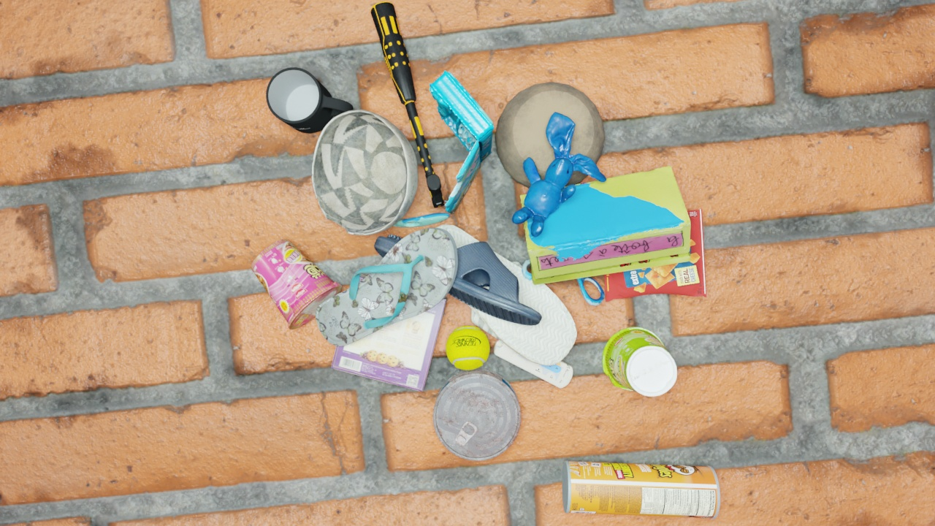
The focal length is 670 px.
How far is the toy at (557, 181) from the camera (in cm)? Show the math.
Edges: (512, 221), (589, 157)
Physical size across the view ≈ 13.6 cm
Size in pixels = √((589 − 512)² + (221 − 157)²) = 100 px
Distance from the camera = focal length × physical size ÷ size in pixels = 670 × 13.6 ÷ 100 = 91.1 cm
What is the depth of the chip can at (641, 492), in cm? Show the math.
Edges: (562, 487), (720, 492)
Physical size across the view ≈ 23.3 cm
Size in pixels = √((720 − 562)² + (492 − 487)²) = 158 px
Distance from the camera = focal length × physical size ÷ size in pixels = 670 × 23.3 ÷ 158 = 98.8 cm
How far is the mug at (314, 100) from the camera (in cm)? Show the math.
Edges: (271, 78), (328, 121)
Physical size across the view ≈ 10.4 cm
Size in pixels = √((328 − 271)² + (121 − 78)²) = 71 px
Distance from the camera = focal length × physical size ÷ size in pixels = 670 × 10.4 ÷ 71 = 98.1 cm
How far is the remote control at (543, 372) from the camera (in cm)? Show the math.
Edges: (495, 342), (571, 380)
Physical size across the view ≈ 12.7 cm
Size in pixels = √((571 − 495)² + (380 − 342)²) = 85 px
Distance from the camera = focal length × physical size ÷ size in pixels = 670 × 12.7 ÷ 85 = 100.1 cm
